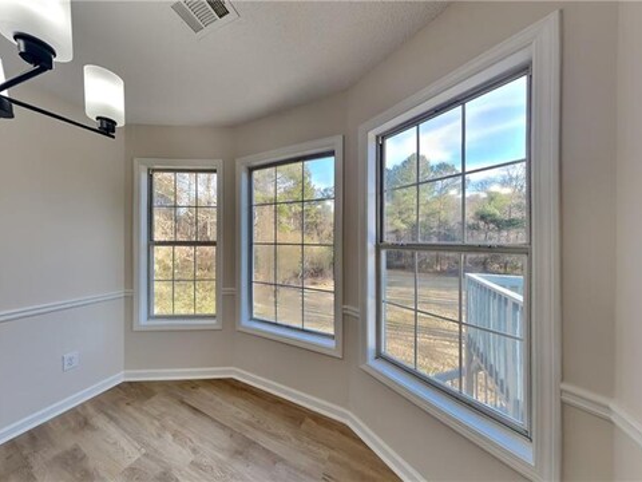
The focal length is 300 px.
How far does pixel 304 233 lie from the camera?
2.42 meters

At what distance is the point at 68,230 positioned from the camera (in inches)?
84.1

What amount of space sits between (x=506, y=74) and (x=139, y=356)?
10.5 ft

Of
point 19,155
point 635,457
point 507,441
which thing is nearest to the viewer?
point 635,457

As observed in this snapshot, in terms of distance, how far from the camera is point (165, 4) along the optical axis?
49.8 inches

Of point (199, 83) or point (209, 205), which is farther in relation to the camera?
point (209, 205)

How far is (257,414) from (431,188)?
192 cm

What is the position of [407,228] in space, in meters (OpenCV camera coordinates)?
(0.48, -0.07, 1.76)

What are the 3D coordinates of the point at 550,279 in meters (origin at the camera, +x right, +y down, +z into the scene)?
(0.75, 0.13, 1.08)

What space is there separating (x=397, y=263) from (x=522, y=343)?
722mm

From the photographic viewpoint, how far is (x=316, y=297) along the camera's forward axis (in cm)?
237

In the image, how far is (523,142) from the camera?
1250 millimetres

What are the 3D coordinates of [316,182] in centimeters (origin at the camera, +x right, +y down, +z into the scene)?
(-5, -45, 237)

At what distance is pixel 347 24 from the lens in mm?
1468

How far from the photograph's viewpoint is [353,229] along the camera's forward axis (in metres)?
2.08

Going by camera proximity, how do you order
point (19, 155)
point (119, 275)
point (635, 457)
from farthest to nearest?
point (119, 275)
point (19, 155)
point (635, 457)

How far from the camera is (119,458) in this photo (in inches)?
65.2

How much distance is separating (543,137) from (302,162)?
164cm

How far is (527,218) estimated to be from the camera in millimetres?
1209

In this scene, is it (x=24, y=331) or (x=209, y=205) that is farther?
(x=209, y=205)

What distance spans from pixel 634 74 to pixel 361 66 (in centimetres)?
128

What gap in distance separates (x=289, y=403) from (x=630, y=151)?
2.34m

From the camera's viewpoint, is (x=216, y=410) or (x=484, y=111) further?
(x=216, y=410)
